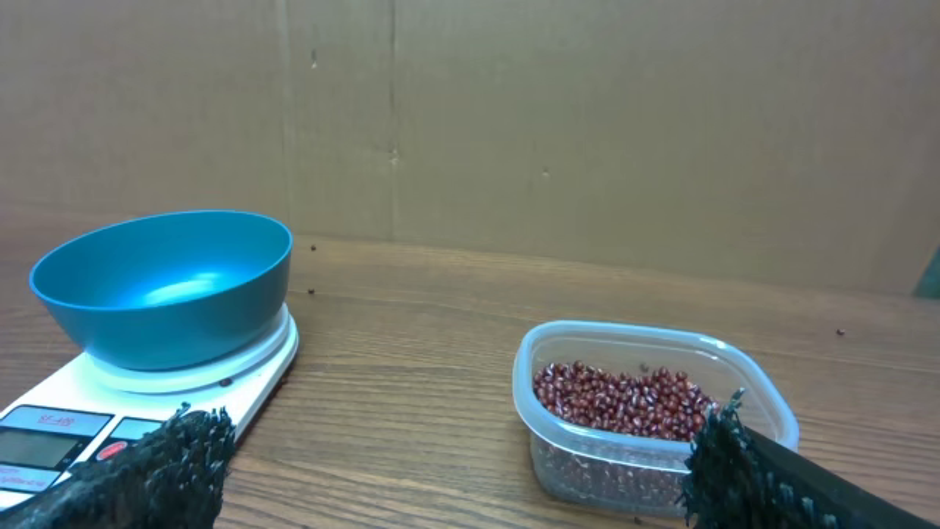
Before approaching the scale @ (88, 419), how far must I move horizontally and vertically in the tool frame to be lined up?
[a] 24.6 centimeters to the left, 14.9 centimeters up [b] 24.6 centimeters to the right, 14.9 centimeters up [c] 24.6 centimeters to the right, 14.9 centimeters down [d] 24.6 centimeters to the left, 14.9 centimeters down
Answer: [d] 24.6 centimeters to the left, 14.9 centimeters down
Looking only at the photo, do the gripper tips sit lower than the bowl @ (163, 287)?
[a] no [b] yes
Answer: [b] yes
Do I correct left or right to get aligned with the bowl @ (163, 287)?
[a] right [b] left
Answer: [b] left
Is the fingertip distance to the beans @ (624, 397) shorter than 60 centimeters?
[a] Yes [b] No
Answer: [a] Yes
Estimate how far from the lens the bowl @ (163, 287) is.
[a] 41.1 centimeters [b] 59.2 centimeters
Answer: [a] 41.1 centimeters
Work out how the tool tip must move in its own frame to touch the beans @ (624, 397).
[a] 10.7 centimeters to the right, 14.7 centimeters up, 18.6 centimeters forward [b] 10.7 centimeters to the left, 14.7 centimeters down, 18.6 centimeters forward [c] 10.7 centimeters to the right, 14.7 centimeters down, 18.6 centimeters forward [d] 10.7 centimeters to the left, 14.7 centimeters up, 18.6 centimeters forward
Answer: [c] 10.7 centimeters to the right, 14.7 centimeters down, 18.6 centimeters forward
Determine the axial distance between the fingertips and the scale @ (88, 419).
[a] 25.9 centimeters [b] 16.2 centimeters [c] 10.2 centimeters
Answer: [b] 16.2 centimeters
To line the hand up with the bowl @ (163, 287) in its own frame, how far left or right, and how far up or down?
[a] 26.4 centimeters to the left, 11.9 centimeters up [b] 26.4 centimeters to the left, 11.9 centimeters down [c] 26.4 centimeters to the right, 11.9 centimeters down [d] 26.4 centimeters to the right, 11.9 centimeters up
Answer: [b] 26.4 centimeters to the left, 11.9 centimeters down
